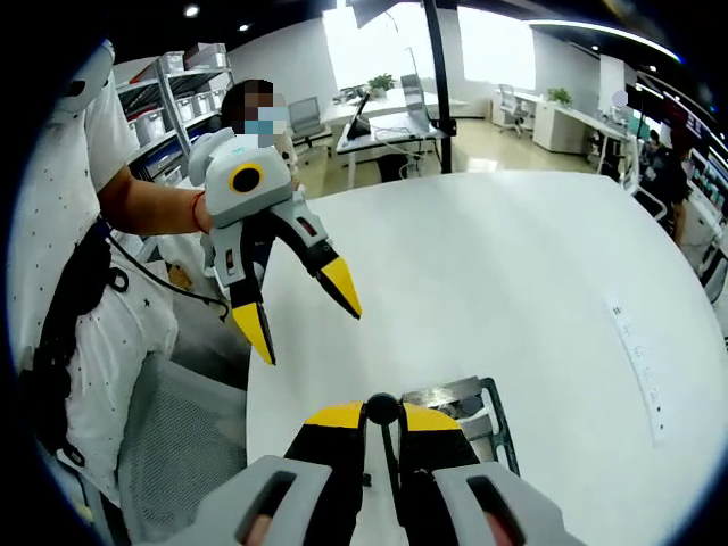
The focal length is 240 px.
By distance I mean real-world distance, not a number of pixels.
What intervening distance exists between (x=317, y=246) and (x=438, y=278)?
0.734 ft

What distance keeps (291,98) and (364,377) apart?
4.487 metres

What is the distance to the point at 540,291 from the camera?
1.029 feet

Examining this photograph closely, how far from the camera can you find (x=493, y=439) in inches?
8.00

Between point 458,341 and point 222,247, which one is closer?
point 222,247

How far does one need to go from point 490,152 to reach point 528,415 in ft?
9.723

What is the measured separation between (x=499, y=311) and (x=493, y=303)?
0.053 feet

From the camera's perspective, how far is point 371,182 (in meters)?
2.118

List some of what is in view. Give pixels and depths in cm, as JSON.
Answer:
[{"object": "small dark round stopper", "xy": [381, 405], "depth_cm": 11.8}]

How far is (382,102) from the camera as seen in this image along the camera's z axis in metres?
1.763

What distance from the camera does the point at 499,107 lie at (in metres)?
2.708

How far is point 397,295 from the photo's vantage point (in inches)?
13.91

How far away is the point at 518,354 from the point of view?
0.868 feet

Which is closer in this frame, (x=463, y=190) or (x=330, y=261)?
(x=330, y=261)

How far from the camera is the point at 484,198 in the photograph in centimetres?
48.3

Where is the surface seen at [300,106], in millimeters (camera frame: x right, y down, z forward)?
(-1046, -2536, 2536)

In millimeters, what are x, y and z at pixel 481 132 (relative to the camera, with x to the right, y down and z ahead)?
(1620, -2380, 2864)

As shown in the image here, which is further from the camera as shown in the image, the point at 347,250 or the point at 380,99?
the point at 380,99
